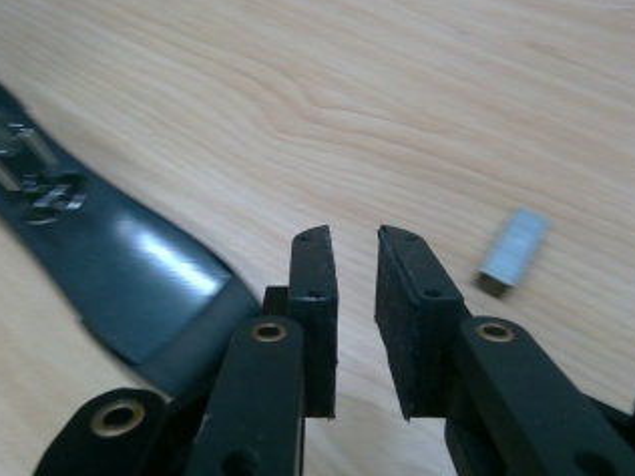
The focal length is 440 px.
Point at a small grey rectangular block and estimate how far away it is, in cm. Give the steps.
Position in the image: (511, 254)
Opposite edges: (495, 244), (529, 262)
Span in pixels = sqrt((529 - 495)^2 + (262 - 244)^2) = 38 px
Physical span: about 1.3 cm
Depth = focal length * physical span / span in pixels = 440 * 1.3 / 38 = 15.1 cm
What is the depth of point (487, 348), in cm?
6.6
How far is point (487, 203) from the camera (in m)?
0.185
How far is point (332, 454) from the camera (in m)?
0.136
